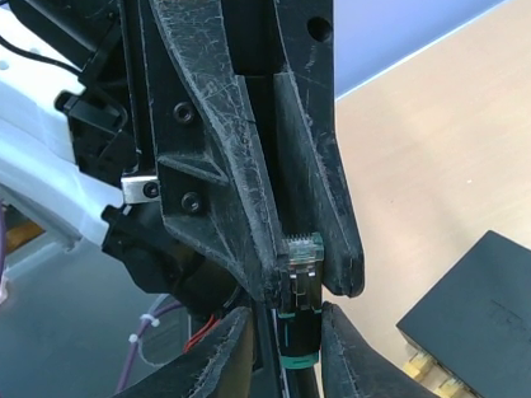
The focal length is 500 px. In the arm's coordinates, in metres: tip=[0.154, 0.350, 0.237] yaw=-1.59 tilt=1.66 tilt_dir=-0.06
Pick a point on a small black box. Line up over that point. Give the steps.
Small black box: pixel (522, 329)
Where the gripper would land: (286, 316)
Error right in the picture ≈ 0.065 m
Error up in the picture ≈ 0.091 m (as if seen from straight overhead; perspective puts the point's pixel below the landing spot)
Picture right, in the arm's axes = (cos(yaw), sin(yaw)) = (cos(-1.59), sin(-1.59)) = (-0.019, -1.000)
Picture up, in the arm's axes = (-sin(yaw), cos(yaw)) = (1.000, -0.019)
Move = error right * picture right + error up * picture up = 0.065 * (-0.019, -1.000) + 0.091 * (1.000, -0.019) = (0.090, -0.067) m
Target = tip + move = (0.154, 0.350) + (0.090, -0.067) = (0.244, 0.283) m
Distance to move = sqrt(0.090^2 + (-0.067)^2) = 0.112 m
Lined up before moving (within 0.02 m)? 0.112 >= 0.02, so no
